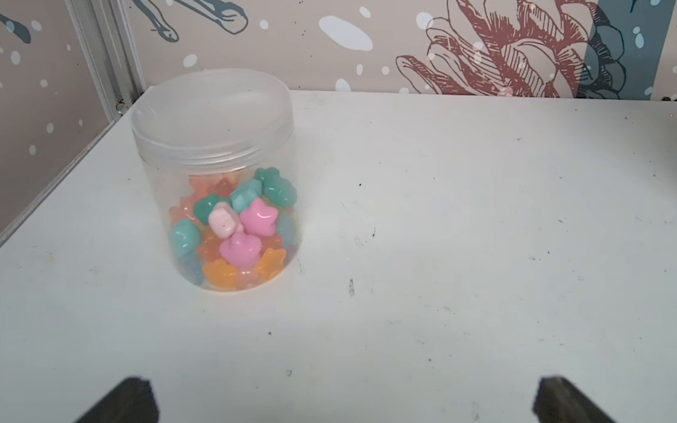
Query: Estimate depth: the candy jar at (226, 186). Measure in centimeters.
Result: 20.9 centimeters
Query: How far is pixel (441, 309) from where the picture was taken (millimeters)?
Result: 245 millimeters
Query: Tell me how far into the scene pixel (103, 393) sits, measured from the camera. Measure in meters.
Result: 0.214 meters
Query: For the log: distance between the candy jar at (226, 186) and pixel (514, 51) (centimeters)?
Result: 39.4 centimeters
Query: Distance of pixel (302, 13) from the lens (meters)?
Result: 0.434 meters
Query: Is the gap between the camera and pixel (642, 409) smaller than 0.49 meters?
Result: Yep
